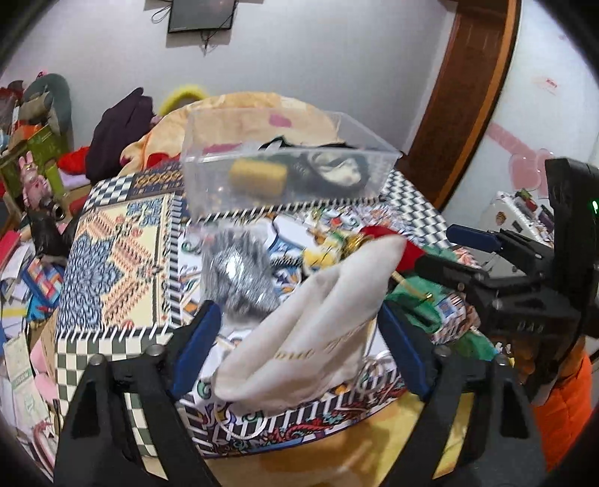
Looking through the camera, the spot at pixel [188, 343] is about 7.5 cm away.
The spot at pixel [273, 433] is more remote from the camera than the spot at pixel [319, 327] by 2.7 cm.
Of the spot at pixel [455, 86] and the spot at pixel [369, 396], nearest the camera position is the spot at pixel [369, 396].
The nearer to the camera, of the spot at pixel [143, 309] and the spot at pixel [170, 146], is the spot at pixel [143, 309].
Measured point to point, the spot at pixel [455, 86] and the spot at pixel [143, 309] are 248.7 cm apart.
